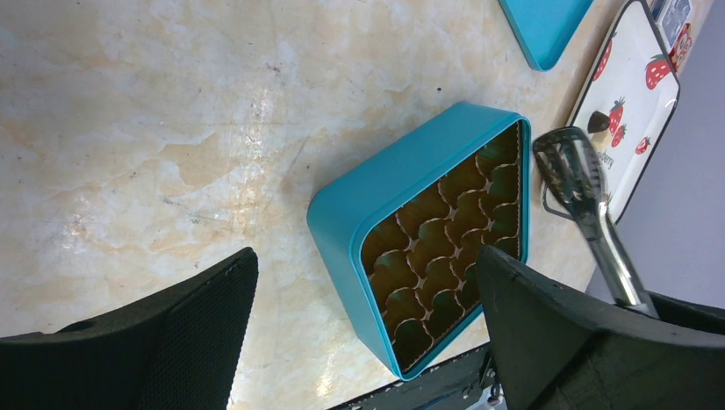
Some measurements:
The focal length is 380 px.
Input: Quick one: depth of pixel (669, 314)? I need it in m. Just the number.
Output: 0.283
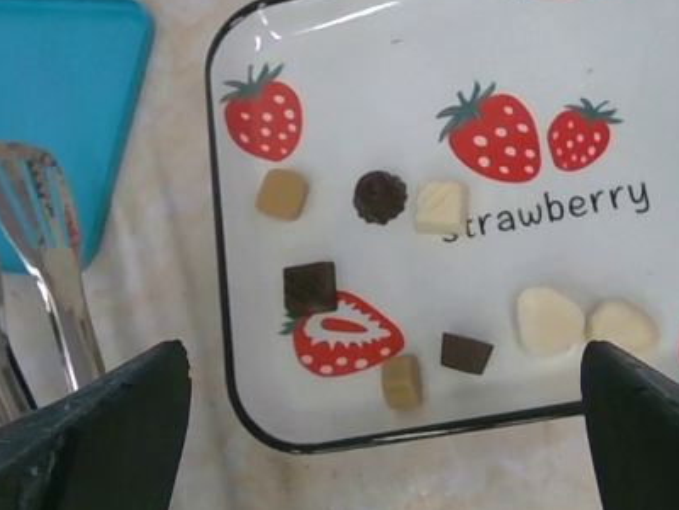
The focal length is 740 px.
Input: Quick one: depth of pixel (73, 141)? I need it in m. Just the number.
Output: 0.476
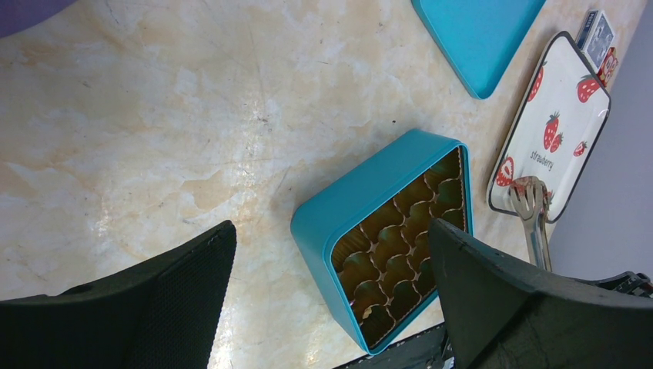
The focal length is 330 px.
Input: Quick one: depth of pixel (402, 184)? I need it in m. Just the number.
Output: 0.285
